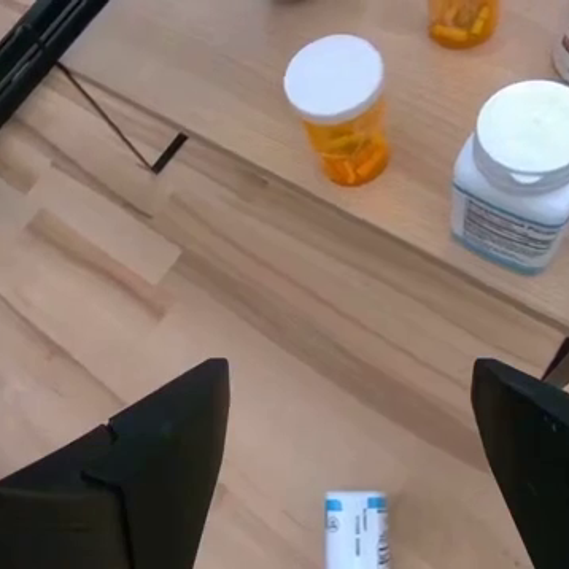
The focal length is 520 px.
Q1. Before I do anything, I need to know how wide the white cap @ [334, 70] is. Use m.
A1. 0.045 metres.

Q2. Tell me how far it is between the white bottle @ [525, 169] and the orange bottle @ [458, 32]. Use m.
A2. 0.155 metres.

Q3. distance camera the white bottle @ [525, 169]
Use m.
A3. 0.175 metres.

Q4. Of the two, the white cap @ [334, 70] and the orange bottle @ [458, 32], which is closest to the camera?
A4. The white cap.

